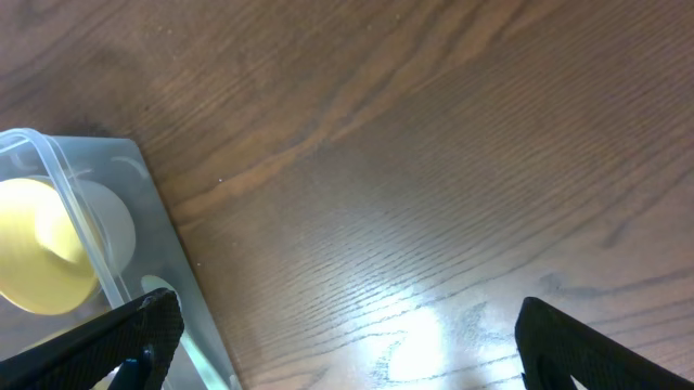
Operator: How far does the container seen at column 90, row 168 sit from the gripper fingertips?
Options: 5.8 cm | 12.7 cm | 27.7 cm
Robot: 27.7 cm
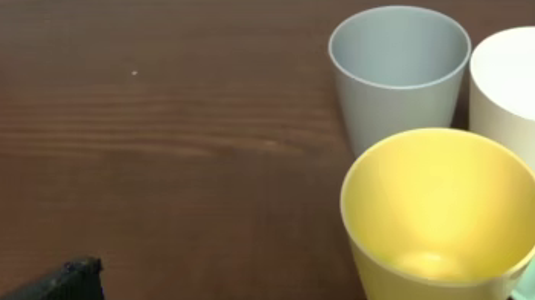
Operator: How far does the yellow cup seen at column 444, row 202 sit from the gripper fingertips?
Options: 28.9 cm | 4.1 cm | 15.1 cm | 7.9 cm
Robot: 15.1 cm
